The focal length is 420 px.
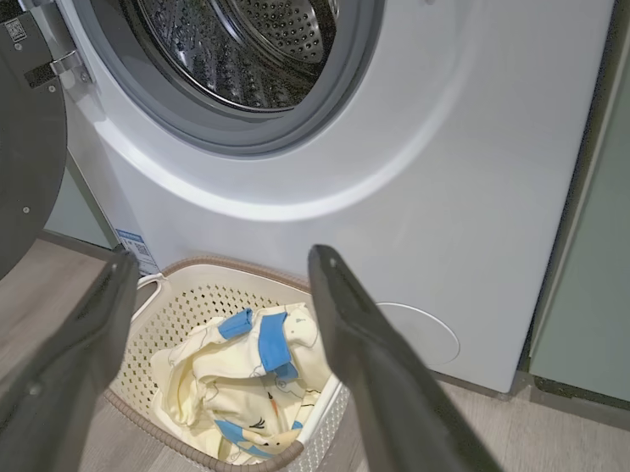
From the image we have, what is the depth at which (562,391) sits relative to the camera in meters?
0.52

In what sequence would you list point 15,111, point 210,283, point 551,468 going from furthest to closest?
1. point 210,283
2. point 551,468
3. point 15,111

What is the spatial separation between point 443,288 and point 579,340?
0.12m

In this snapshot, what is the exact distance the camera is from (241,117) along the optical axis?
0.46m

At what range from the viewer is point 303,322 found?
1.492 ft

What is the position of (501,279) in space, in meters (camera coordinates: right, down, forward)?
(0.161, 0.037, 0.410)

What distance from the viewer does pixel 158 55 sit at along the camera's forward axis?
1.555ft

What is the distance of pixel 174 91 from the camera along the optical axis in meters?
0.47

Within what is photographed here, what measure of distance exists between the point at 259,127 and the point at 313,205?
0.10 meters

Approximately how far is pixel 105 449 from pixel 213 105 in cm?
48.0

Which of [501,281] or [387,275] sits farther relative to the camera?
[387,275]

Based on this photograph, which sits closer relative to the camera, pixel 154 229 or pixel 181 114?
pixel 181 114

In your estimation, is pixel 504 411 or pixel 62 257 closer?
pixel 504 411

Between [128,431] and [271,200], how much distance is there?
383mm

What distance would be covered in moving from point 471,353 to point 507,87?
30.9 cm

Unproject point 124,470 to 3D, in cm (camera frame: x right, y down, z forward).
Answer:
(-24.3, 30.5, 51.1)

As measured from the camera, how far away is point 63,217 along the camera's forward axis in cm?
73.9

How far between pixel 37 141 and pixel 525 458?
2.139 ft

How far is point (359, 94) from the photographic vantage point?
35.4 cm

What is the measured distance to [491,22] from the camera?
10.56 inches

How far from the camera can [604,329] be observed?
1.326ft

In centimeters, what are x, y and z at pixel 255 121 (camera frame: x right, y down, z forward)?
(-6.3, -12.3, 44.0)

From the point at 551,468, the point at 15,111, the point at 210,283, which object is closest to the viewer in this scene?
the point at 15,111
